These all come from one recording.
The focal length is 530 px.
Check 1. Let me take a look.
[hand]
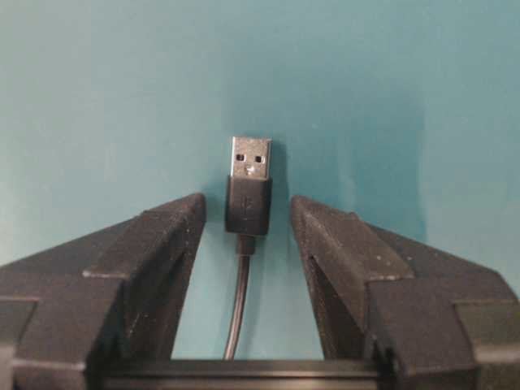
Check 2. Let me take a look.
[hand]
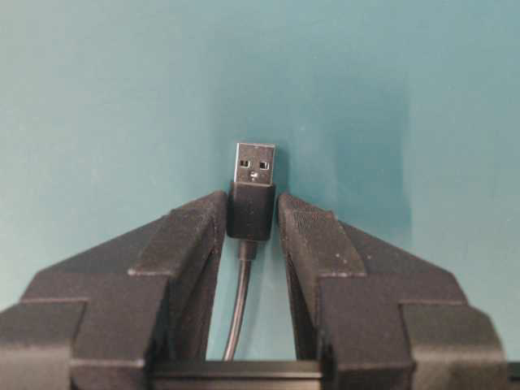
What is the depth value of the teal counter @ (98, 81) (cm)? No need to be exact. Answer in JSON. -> {"estimate_cm": 15}
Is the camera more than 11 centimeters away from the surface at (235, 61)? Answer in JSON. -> {"estimate": true}
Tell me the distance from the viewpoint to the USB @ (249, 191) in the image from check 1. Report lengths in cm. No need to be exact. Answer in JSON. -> {"estimate_cm": 15}
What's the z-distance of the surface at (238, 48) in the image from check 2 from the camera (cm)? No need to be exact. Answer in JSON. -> {"estimate_cm": 15}
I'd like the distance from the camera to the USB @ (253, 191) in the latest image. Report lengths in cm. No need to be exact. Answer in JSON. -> {"estimate_cm": 16}
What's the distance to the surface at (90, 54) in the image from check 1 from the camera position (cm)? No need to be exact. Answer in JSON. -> {"estimate_cm": 16}
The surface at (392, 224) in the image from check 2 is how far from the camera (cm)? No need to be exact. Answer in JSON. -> {"estimate_cm": 15}
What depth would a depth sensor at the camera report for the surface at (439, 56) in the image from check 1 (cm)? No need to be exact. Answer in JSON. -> {"estimate_cm": 15}
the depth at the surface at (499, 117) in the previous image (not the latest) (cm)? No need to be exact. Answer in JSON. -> {"estimate_cm": 15}
